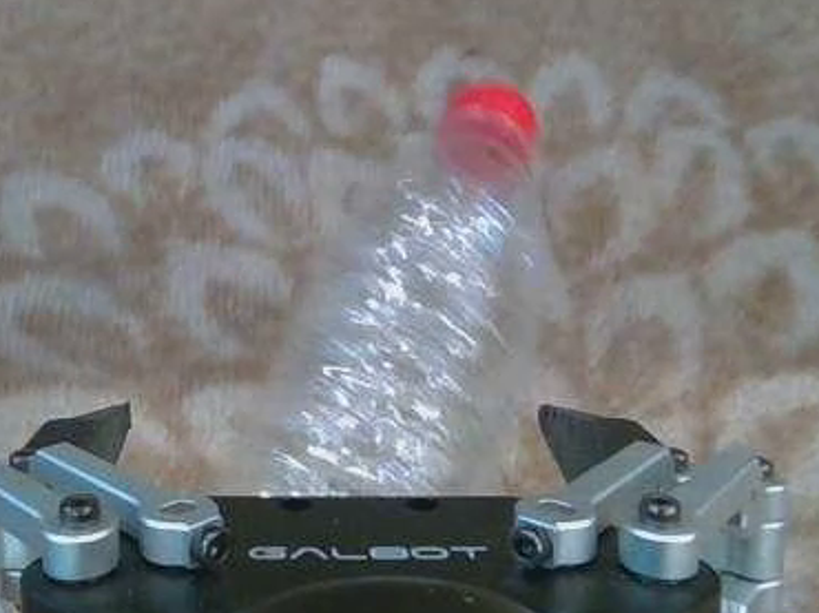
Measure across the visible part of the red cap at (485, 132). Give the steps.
Actual span ≈ 3.5 cm
Endpoints: (439, 132), (538, 132)
Span in pixels = 538 - 439 = 99 px
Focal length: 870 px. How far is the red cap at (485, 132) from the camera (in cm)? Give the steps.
Depth = focal length × actual span / span in pixels = 870 × 3.5 / 99 = 30.8 cm
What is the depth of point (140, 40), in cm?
38.5
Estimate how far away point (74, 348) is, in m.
0.276
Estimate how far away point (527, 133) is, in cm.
30.7
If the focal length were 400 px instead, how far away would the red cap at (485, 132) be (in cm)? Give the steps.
Depth = focal length × actual span / span in pixels = 400 × 3.5 / 99 = 14.1 cm
